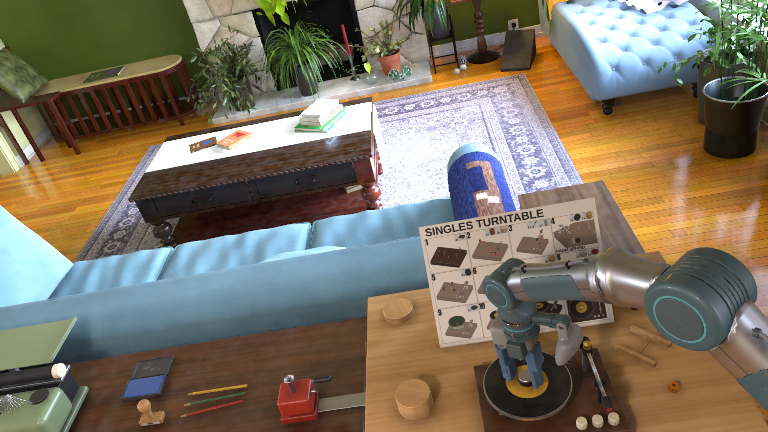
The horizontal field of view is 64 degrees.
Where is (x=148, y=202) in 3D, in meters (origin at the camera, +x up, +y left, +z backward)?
(0.071, 1.244, -3.278)

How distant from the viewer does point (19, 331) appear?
1797mm

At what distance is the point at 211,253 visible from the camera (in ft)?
8.825

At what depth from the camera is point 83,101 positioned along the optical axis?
5.190 meters

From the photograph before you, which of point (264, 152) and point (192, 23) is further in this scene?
point (192, 23)

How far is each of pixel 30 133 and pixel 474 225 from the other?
208.16 inches

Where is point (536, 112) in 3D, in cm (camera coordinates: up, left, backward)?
(69.8, -102.8, -418.3)

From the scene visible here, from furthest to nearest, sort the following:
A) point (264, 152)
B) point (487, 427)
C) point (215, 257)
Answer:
point (264, 152) → point (215, 257) → point (487, 427)

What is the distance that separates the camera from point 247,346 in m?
1.766

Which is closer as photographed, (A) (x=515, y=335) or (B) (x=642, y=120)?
(A) (x=515, y=335)

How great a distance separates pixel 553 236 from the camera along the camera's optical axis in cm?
147.8

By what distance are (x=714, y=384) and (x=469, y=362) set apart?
1.698 ft

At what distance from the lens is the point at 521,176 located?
356.9cm

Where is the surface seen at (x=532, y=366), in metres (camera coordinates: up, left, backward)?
(-0.295, -0.291, -1.218)

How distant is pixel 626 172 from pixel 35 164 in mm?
4692

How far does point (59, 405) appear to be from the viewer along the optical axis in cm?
160.2

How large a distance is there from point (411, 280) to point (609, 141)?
2395mm

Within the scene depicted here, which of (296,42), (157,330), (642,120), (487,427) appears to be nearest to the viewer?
(487,427)

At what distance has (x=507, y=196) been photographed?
7.412ft

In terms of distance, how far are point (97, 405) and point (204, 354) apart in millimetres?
306

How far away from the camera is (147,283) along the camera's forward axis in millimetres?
1957

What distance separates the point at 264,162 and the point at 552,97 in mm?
2163

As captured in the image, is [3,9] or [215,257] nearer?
[215,257]
